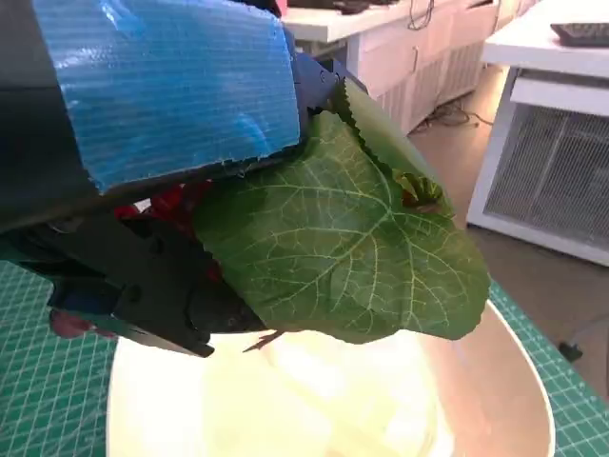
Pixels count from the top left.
How far is point (96, 343) located from point (509, 225)?
(A) 280mm
(B) 813mm
(C) 477mm
(D) 1385mm
(D)
Tell me the distance from the viewpoint to point (575, 137).
(A) 1627mm
(B) 1084mm
(B)
Work out how far point (154, 370) is from the camera's viewpoint.
(A) 463mm
(B) 229mm
(B)
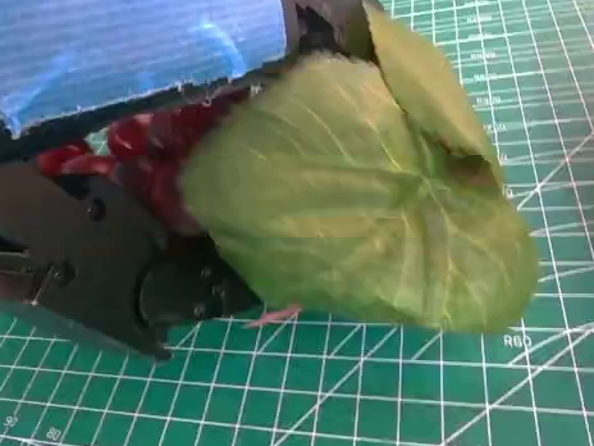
How far is point (410, 4) located from point (571, 74)?
(A) 97mm
(B) 199mm
(A)
Tell me the distance from the viewpoint to point (181, 344).
(A) 69mm
(B) 149mm
(B)
Work out how far point (186, 422) is from the camera's viewpoint.
(A) 254mm
(B) 132mm
(B)
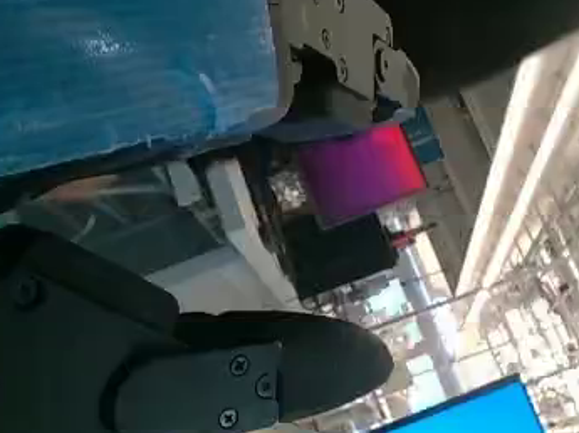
How far is point (173, 235) located from point (286, 192)?
(A) 504mm
(B) 1080mm
(C) 2312mm
(A)
Tell me the distance from the viewpoint to point (366, 146).
(A) 1026mm
(B) 2179mm
(C) 9823mm
(D) 4627mm
(B)
Work out how far point (192, 291) is from the camera's viewpoint.
(A) 1917mm
(B) 3646mm
(A)
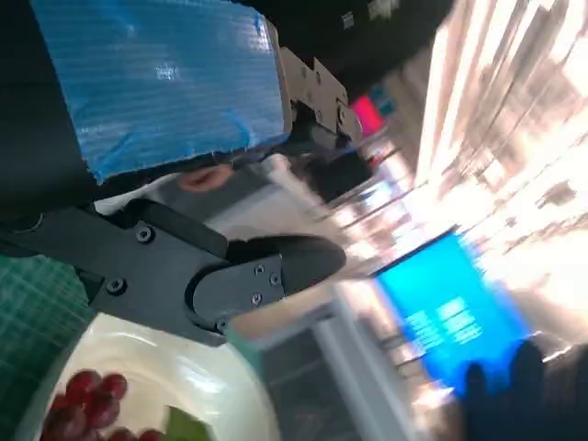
How far is point (117, 423) located from point (227, 376)?
(A) 271mm
(B) 127mm
(C) 60mm
(D) 577mm
(B)
Tell me the distance from the viewpoint to point (302, 326).
(A) 293mm
(B) 3095mm
(C) 1410mm
(D) 643mm
(C)
Work out how far point (227, 376) is from the camera's viewpoint.
(A) 394mm
(B) 729mm
(A)
